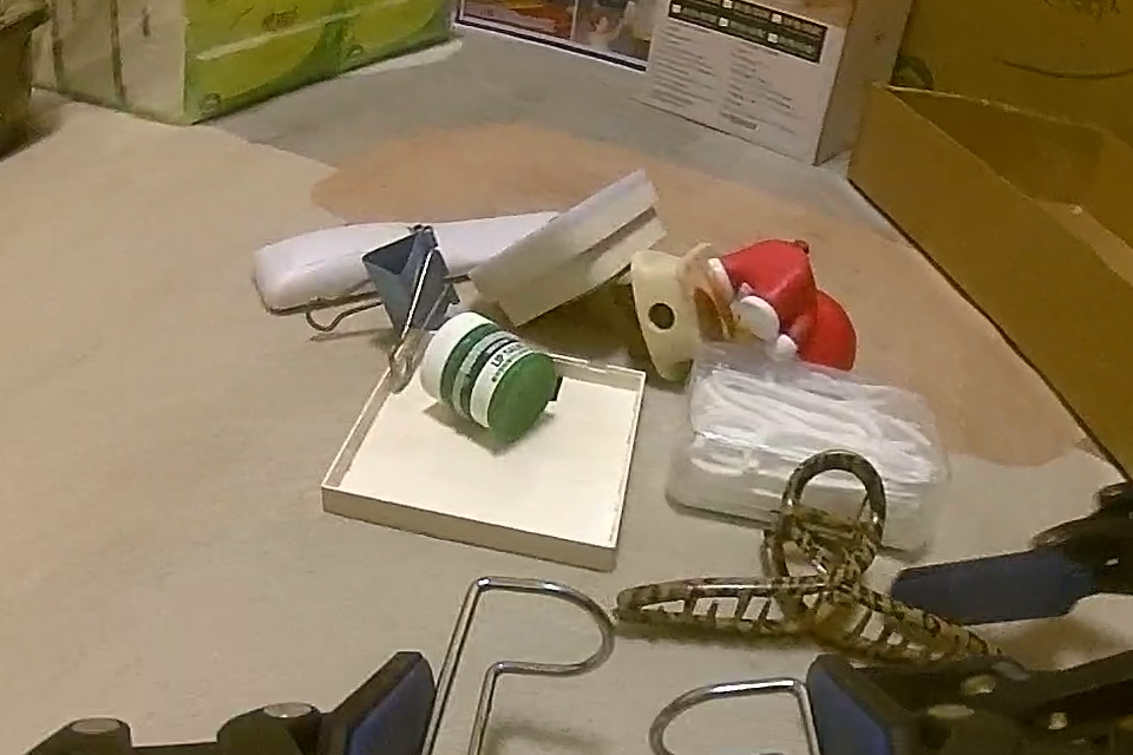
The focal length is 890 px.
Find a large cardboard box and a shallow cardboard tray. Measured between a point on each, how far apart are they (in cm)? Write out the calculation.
Large cardboard box: pixel (773, 41), depth ~ 49.6 cm
Shallow cardboard tray: pixel (550, 493), depth ~ 26.8 cm
Difference across the image ~ 29.1 cm
Depth difference = 49.6 - 26.8 = 22.8 cm
Straight-line distance = sqrt(difference across the image**2 + depth difference**2) = sqrt(29.1**2 + 22.8**2) = 37.0 cm
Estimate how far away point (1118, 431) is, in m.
0.33
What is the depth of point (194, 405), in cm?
27.4
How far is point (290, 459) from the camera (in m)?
0.26
